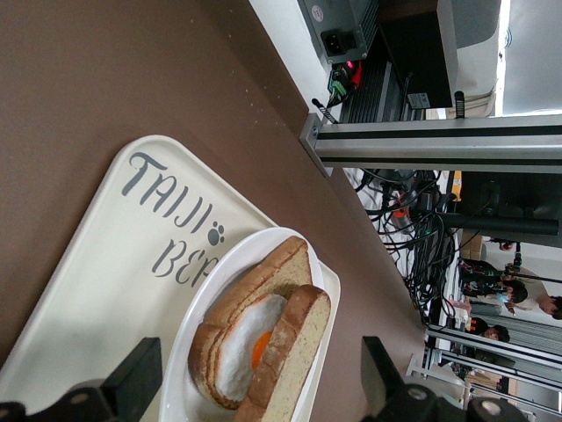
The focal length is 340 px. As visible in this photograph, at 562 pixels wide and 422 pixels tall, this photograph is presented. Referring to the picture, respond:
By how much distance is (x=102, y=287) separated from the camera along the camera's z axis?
20.3cm

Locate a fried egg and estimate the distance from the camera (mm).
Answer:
(255, 347), 278 mm

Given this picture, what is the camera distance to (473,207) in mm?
942

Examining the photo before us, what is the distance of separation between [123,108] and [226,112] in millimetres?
93

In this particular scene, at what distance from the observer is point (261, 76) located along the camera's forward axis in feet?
1.038

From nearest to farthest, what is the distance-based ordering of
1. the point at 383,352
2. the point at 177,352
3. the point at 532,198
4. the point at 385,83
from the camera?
the point at 383,352 < the point at 177,352 < the point at 385,83 < the point at 532,198

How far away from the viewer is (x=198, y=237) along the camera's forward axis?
26.6cm

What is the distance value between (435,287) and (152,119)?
3.904ft

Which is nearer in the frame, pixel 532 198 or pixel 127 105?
pixel 127 105

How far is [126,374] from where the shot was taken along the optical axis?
0.118 metres

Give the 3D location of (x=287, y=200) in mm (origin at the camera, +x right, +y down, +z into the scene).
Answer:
(4, -15, 375)

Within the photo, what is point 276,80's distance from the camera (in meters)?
0.337

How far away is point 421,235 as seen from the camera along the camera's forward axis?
893mm

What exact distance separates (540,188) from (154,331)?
0.923 metres

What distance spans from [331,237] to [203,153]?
0.267m

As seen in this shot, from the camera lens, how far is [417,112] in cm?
59.6

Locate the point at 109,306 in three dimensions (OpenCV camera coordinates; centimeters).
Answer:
(-10.7, 5.6, 20.7)

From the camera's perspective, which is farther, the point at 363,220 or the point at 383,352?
the point at 363,220
